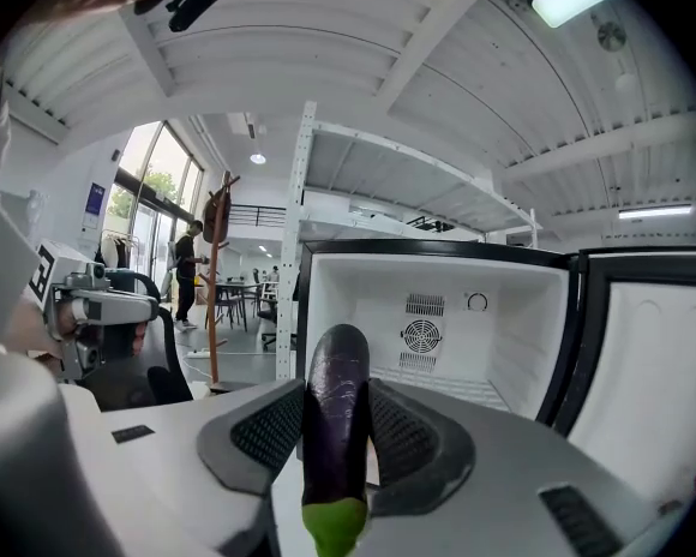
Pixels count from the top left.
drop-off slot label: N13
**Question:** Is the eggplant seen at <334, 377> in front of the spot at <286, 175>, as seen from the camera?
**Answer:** Yes.

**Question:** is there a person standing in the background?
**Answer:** yes, someone in dark clothes is standing on the left near the windows.

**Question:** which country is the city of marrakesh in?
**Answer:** morocco

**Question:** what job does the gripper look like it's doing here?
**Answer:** it looks like it's putting an eggplant into or taking it out of a small fridge.

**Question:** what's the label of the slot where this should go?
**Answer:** it should go to slot N13.

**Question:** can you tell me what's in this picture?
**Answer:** a gripper is holding an eggplant in front of an open, empty mini fridge in a bright white room with tall shelving and a person standing in the background.

